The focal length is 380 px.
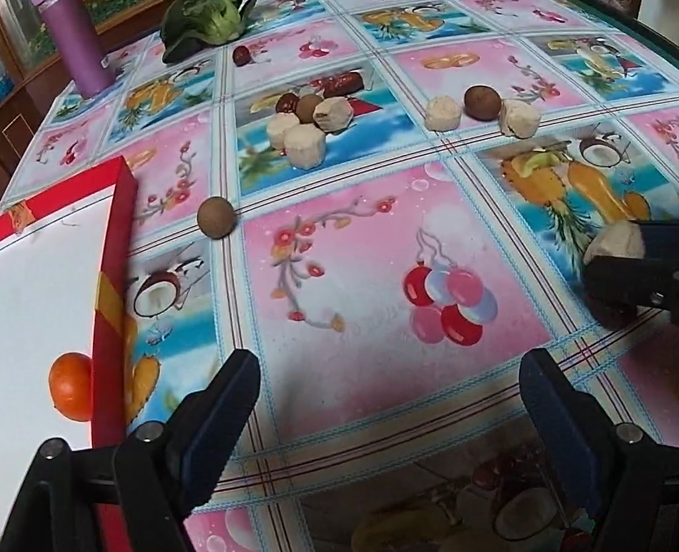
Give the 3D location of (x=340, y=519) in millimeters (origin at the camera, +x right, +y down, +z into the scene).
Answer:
(-2, 92, 123)

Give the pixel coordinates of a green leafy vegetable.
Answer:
(206,15)

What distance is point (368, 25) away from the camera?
352 mm

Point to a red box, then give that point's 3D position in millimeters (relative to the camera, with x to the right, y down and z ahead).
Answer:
[113,280], at (-130, 4, 191)

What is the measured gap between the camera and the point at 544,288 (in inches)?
6.24

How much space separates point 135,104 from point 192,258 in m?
0.272

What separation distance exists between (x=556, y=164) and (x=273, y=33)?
35.7 cm

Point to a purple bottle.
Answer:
(72, 31)

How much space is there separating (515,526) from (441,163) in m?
0.193

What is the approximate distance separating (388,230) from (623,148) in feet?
0.586

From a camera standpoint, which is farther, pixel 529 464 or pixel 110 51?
pixel 110 51

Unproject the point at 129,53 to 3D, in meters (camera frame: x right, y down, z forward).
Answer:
(-0.367, -0.359, 0.489)

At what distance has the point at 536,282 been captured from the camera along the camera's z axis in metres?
0.161

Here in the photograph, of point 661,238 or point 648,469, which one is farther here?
point 661,238

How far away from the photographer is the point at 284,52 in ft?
1.122

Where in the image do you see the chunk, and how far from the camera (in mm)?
(616,239), 139 mm

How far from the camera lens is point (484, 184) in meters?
0.200

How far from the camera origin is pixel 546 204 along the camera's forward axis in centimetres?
18.4

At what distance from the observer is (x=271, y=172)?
0.237m

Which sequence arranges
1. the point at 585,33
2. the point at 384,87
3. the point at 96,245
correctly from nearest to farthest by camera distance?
1. the point at 96,245
2. the point at 384,87
3. the point at 585,33

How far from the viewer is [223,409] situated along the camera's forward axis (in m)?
0.091
